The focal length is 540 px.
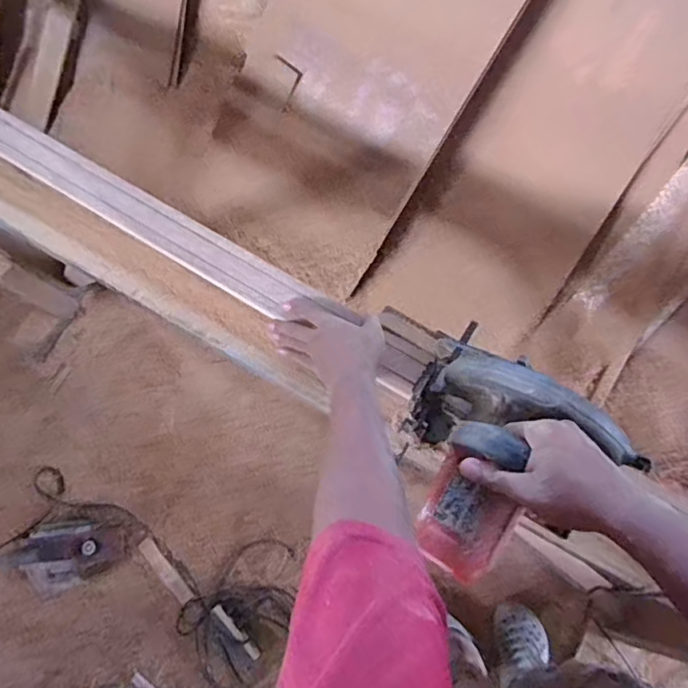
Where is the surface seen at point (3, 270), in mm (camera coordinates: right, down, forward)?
(-825, -179, 1318)

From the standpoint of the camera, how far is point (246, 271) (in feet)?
2.651

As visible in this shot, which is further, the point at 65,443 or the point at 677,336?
the point at 65,443

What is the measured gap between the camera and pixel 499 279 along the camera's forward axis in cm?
140.4

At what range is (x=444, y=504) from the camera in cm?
58.5

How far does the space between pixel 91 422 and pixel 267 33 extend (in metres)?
1.153

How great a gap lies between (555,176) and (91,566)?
151.2 centimetres

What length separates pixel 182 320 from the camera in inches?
32.76

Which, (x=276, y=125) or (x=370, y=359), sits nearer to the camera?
(x=370, y=359)

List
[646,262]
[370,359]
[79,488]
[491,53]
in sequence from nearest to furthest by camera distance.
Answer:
[370,359] → [491,53] → [646,262] → [79,488]

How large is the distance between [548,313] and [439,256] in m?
0.315

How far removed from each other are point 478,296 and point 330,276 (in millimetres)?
392

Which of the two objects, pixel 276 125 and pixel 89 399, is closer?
pixel 276 125

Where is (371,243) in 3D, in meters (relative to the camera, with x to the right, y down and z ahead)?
(0.072, -0.258, 1.377)

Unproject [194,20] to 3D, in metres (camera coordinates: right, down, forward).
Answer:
(-0.409, -0.887, 1.453)

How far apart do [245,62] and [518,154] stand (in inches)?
29.20

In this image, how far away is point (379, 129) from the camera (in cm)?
124.7

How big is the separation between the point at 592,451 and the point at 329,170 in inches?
40.79

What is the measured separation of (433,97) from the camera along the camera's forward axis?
1219 millimetres

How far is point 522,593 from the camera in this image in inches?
53.02

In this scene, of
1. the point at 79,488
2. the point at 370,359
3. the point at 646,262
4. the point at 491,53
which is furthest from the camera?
the point at 79,488

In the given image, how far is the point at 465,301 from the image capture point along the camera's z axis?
1.427m

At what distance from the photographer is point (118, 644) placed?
4.567 ft
